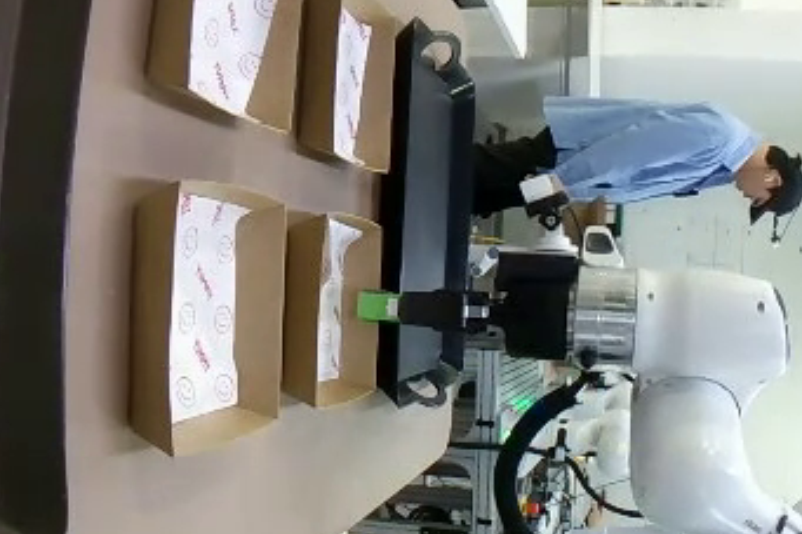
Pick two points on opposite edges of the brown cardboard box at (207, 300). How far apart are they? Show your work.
Real size ≈ 15.8 cm
Edges: (203, 451), (211, 185)
Apparent size = √((211 - 203)² + (451 - 185)²) = 266 px
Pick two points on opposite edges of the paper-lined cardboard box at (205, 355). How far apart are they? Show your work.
Real size ≈ 15.9 cm
Edges: (202, 451), (212, 183)
Apparent size = √((212 - 202)² + (451 - 183)²) = 268 px
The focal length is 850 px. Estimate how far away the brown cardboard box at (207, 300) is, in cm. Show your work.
Distance = focal length · real size / apparent size = 850 · 15.8 / 266 = 50.5 cm
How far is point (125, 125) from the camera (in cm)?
41.1
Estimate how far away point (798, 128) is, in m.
4.732
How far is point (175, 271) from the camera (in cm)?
46.6
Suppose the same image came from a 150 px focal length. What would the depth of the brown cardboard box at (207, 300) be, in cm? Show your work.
Distance = focal length · real size / apparent size = 150 · 15.8 / 266 = 8.9 cm
